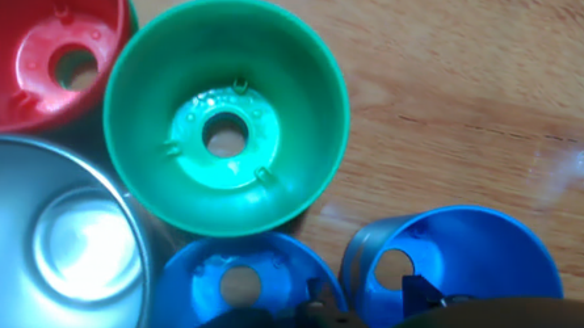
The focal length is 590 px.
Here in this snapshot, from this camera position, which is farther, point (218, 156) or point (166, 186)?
point (218, 156)

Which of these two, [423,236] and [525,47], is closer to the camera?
[423,236]

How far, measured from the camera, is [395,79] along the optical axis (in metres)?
0.321

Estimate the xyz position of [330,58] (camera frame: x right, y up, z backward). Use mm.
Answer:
(12, 33, -187)

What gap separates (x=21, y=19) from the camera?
0.829 feet

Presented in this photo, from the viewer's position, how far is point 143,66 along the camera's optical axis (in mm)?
199

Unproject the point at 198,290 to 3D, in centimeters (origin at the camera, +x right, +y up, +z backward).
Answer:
(-4.7, -6.3, -29.5)

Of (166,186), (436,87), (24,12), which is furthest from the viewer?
(436,87)

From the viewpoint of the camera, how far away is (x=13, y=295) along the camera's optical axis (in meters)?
0.265

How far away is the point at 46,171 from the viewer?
24.8cm

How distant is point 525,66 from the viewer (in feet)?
1.080

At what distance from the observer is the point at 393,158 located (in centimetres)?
32.0

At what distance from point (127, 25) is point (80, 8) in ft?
0.265

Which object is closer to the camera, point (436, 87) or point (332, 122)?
point (332, 122)

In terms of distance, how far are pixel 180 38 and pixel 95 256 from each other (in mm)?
143

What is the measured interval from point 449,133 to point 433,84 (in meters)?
0.028

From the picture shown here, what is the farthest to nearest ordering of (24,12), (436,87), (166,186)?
(436,87) → (24,12) → (166,186)

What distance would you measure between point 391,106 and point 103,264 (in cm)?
17.1

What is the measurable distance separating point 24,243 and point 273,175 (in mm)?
127

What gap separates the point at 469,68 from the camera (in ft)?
1.069

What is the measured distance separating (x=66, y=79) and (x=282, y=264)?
0.456 feet

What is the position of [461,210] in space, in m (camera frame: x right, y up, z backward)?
(0.065, -0.018, -0.233)

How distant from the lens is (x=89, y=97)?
0.608ft
